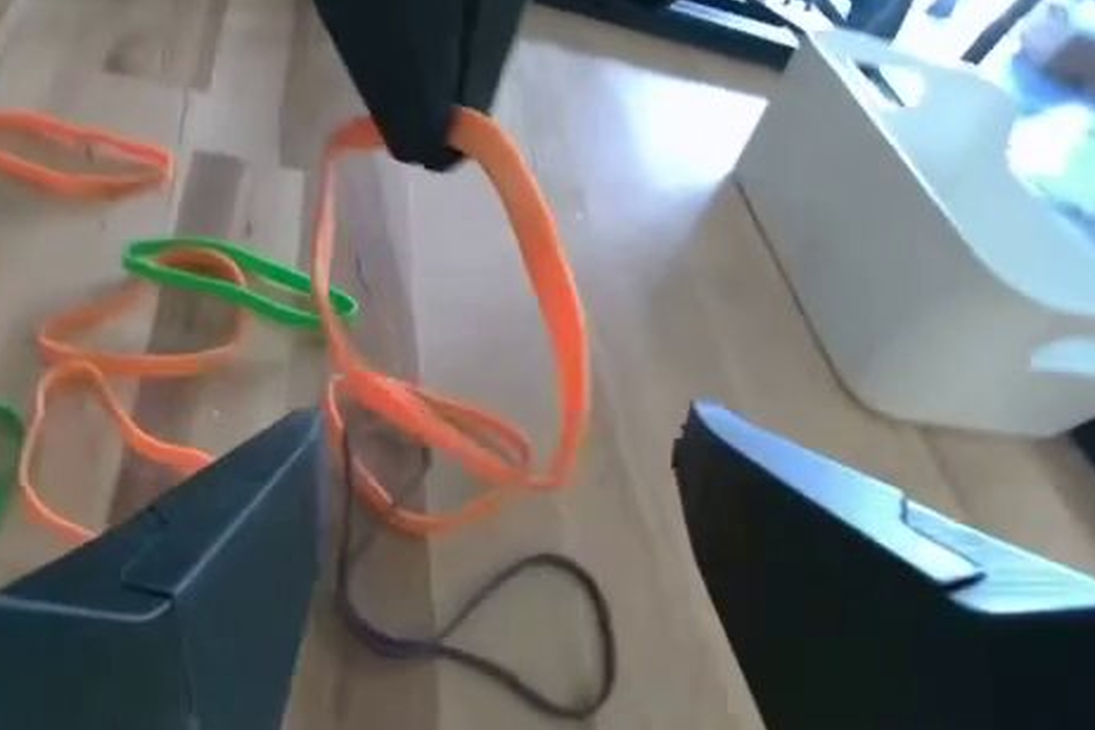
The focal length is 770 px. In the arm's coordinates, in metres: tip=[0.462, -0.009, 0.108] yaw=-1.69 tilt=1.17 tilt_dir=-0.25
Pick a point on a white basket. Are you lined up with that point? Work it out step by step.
White basket: at (984, 330)
Going straight down, the gripper lands at: (340, 700)
Offset right in the image ~ 0.214 m
Offset up in the image ~ 0.128 m
Image right, in the arm's axes = (cos(yaw), sin(yaw)) = (cos(-1.69), sin(-1.69)) = (-0.119, -0.993)
Image up, in the arm's axes = (-sin(yaw), cos(yaw)) = (0.993, -0.119)
Move = offset right * image right + offset up * image up = 0.214 * (-0.119, -0.993) + 0.128 * (0.993, -0.119) = (0.102, -0.228) m
New position = tip + move = (0.462, -0.009) + (0.102, -0.228) = (0.564, -0.237) m
Distance to move = sqrt(0.102**2 + (-0.228)**2) = 0.250 m
Lined up (within 0.02 m)? 0.250 >= 0.02, so no
